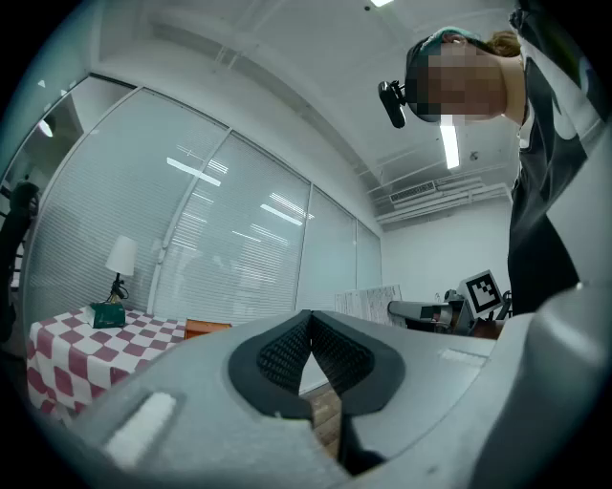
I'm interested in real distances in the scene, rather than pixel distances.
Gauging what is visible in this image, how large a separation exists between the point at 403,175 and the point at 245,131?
3.135 metres

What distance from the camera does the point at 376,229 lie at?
9.795 feet

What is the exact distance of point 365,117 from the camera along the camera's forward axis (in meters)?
1.810

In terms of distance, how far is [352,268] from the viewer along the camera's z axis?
206.1cm

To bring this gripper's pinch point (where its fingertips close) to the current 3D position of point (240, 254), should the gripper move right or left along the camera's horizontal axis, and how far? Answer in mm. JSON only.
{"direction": "left", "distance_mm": 521}

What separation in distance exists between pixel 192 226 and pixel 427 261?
11.729 ft

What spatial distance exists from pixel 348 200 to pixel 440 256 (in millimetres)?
2166

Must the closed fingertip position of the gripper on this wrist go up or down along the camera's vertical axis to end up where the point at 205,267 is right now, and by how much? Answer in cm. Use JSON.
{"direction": "down", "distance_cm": 12.4}

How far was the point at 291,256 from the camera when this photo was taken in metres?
1.370

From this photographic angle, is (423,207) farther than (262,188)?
Yes

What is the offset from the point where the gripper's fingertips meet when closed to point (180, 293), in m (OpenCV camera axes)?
(-0.817, 0.277, 0.604)

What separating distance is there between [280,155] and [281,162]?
0.333 ft

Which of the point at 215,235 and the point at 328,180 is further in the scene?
the point at 328,180

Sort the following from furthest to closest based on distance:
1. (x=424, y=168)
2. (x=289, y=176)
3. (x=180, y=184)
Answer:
(x=424, y=168), (x=289, y=176), (x=180, y=184)

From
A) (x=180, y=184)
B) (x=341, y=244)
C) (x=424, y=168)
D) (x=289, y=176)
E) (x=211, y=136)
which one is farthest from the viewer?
(x=424, y=168)

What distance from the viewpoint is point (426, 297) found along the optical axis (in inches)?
85.72

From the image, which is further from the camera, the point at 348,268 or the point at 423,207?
the point at 423,207

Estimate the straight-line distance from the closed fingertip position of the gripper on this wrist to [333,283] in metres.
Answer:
1.686

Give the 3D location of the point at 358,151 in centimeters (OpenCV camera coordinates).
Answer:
(89.6, -160.4, 222.2)

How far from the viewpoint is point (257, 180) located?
1247 mm

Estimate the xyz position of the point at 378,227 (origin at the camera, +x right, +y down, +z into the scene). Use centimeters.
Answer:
(162.3, -32.7, 309.9)

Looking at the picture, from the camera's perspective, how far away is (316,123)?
6.573 ft

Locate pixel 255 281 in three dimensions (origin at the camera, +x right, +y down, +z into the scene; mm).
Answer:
(-410, 314, 1091)

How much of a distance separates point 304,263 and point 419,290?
246.6 centimetres

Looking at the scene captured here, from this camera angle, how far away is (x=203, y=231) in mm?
882

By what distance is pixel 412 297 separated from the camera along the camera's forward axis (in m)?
2.346

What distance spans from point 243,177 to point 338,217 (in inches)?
53.40
